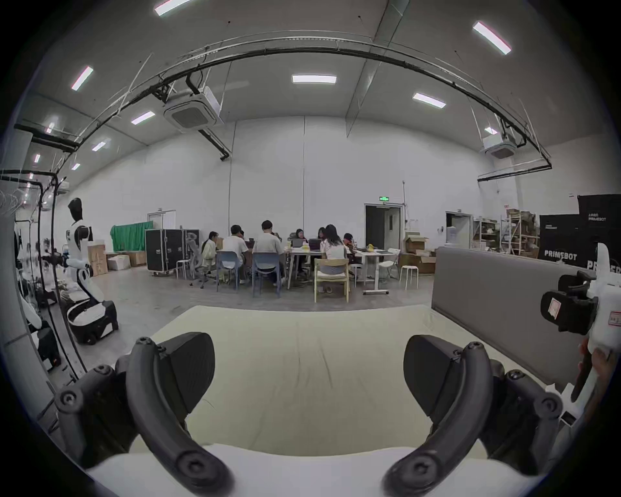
Can you measure pixel (221, 117) to pixel (202, 178) (cm)? Format: JSON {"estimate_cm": 245}
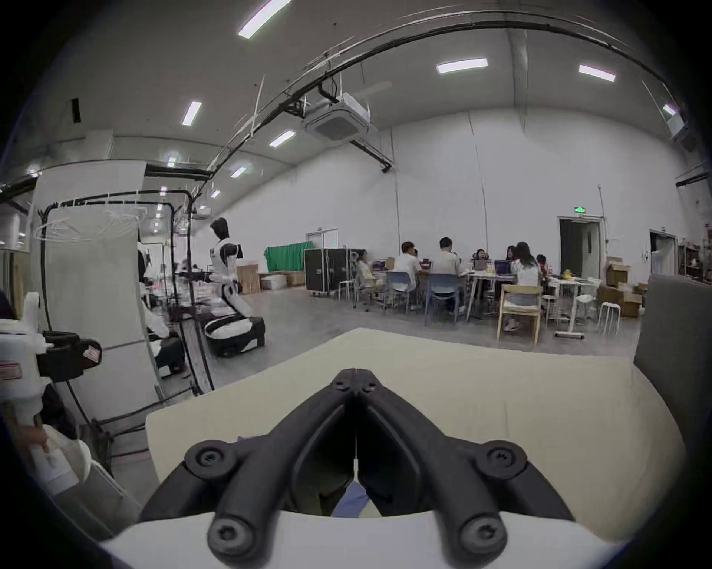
Can you measure pixel (494, 235) to pixel (431, 141) (cm)? Format: JSON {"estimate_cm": 337}
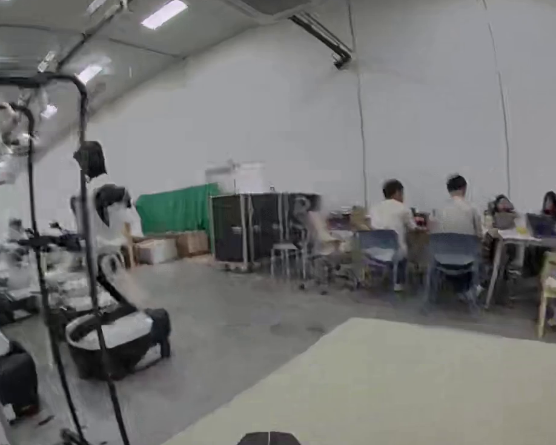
Can you measure pixel (533, 348) to pixel (240, 362) (cm)? Format: JSON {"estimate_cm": 179}
